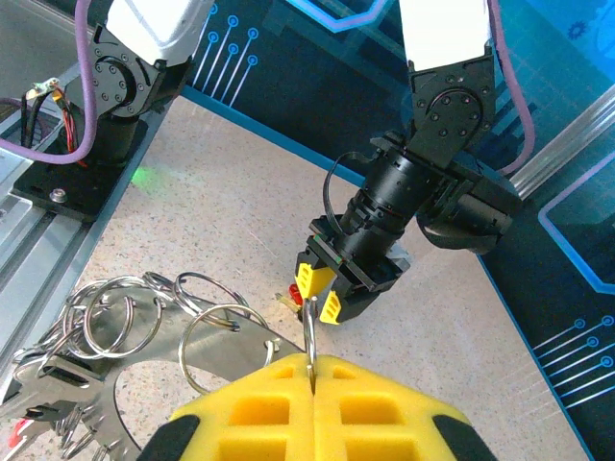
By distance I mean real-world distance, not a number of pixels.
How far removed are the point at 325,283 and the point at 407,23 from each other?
263 millimetres

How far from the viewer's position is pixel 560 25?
65.3 cm

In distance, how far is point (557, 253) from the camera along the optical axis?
0.739 metres

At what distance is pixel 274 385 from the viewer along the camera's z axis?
0.242ft

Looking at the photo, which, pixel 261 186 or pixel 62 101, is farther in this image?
pixel 261 186

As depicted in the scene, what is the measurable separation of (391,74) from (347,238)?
0.468 metres

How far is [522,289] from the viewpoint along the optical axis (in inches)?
30.52

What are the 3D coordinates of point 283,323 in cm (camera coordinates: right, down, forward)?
(-2.7, 9.4, 40.0)

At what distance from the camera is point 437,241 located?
0.336 m

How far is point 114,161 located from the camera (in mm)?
398

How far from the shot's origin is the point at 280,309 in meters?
0.411

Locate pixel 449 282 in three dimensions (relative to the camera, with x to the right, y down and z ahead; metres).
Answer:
(0.256, 0.088, 0.685)

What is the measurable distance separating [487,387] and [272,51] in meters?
0.634

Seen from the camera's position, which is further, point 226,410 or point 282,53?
point 282,53

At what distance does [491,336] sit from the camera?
0.631 m

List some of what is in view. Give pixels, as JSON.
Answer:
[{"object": "thin wire ring", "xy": [308, 331]}]

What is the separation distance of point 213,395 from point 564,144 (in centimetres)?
92.4

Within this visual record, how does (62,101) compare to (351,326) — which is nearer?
(62,101)
